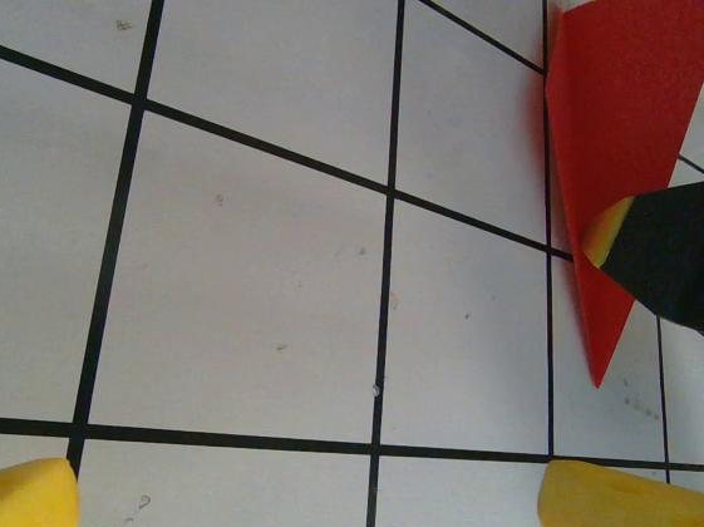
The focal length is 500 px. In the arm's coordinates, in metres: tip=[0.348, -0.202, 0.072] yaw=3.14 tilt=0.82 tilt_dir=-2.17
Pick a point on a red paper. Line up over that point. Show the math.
Red paper: at (626, 63)
Spot straight below the gripper: (196, 454)
Gap right in the image ~ 0.200 m
Gap up in the image ~ 0.179 m
Image right, in the arm's axes = (cos(yaw), sin(yaw)) = (cos(3.14), sin(3.14)) = (-1.000, 0.002)
Image up, in the arm's axes = (-sin(yaw), cos(yaw)) = (-0.002, -1.000)
Move = gap right * image right + gap up * image up = 0.200 * (-1.000, 0.002) + 0.179 * (-0.002, -1.000) = (-0.200, -0.179) m
Target = tip + move = (0.348, -0.202) + (-0.200, -0.179) = (0.148, -0.381) m
Length of the move = sqrt((-0.200)**2 + (-0.179)**2) = 0.268 m
Lined up already (within 0.02 m)? 0.268 >= 0.02, so no
